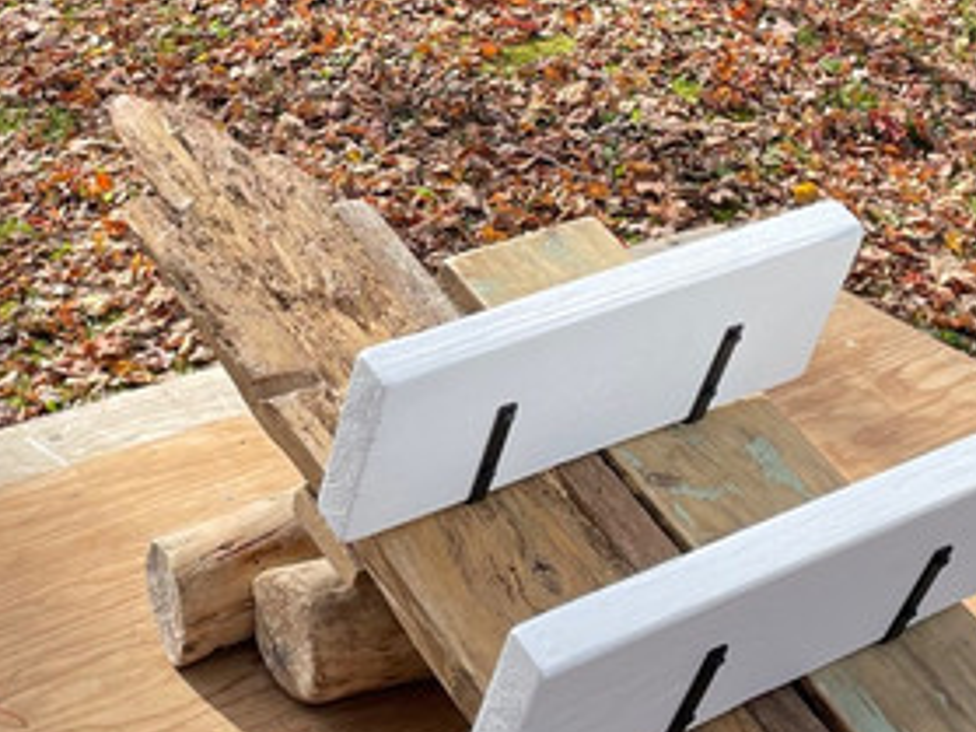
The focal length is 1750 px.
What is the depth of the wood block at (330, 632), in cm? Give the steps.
Opposite edges: (260, 658), (423, 660)
Real size ≈ 18.5 cm
Size in the image = √((423 - 260)² + (660 - 658)²) = 163 px
Depth = focal length × real size / size in the image = 1750 × 18.5 / 163 = 198.6 cm
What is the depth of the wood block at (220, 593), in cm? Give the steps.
Opposite edges: (151, 612), (315, 551)
Real size ≈ 20.7 cm
Size in the image = √((315 - 151)² + (612 - 551)²) = 175 px
Depth = focal length × real size / size in the image = 1750 × 20.7 / 175 = 207.0 cm
